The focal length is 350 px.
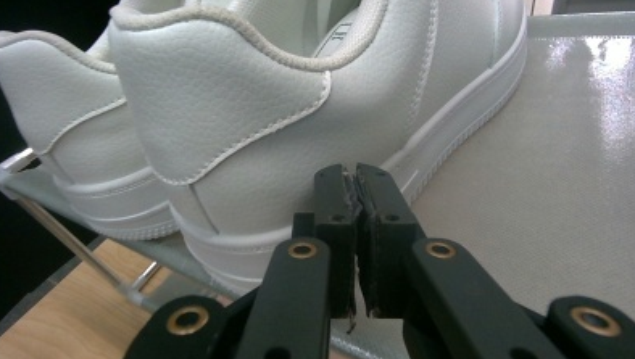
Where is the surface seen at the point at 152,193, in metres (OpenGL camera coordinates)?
(-0.073, -0.006, -0.154)

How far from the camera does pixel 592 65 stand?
0.201 metres

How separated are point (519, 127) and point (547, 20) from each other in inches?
4.44

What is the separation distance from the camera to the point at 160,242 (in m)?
0.169

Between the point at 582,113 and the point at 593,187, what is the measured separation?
5.3 centimetres

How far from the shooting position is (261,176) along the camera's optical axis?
0.301 ft

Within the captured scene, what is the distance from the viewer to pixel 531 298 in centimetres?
11.4

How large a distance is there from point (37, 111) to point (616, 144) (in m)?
0.247

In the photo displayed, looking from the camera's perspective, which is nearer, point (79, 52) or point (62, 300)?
point (79, 52)

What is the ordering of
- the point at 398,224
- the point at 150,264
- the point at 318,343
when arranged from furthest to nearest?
1. the point at 150,264
2. the point at 398,224
3. the point at 318,343

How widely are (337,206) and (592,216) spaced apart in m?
0.118

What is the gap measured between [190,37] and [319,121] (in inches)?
1.41

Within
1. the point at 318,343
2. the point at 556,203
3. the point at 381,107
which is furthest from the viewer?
the point at 556,203

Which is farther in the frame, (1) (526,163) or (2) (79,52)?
(1) (526,163)

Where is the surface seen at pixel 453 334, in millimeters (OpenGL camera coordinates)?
(21, -24, -54)

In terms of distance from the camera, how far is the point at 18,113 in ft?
0.451

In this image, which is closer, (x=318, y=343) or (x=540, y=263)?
(x=318, y=343)

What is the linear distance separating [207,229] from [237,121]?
3.8cm

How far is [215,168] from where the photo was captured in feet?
0.290

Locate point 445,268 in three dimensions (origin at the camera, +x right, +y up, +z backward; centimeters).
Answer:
(2.4, -1.6, -6.4)

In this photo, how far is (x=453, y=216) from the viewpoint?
149 millimetres

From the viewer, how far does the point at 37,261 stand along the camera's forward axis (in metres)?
1.097

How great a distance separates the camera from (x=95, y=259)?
0.351 m
